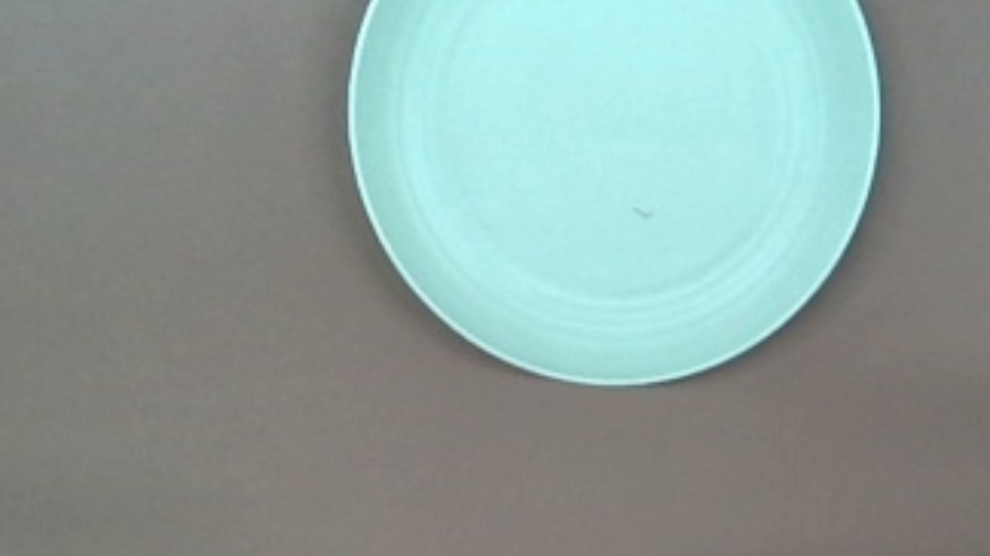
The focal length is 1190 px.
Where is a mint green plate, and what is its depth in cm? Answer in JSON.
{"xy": [618, 96], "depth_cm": 51.8}
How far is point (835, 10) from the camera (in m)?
0.496
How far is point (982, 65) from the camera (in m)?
0.518
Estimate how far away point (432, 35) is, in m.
0.506
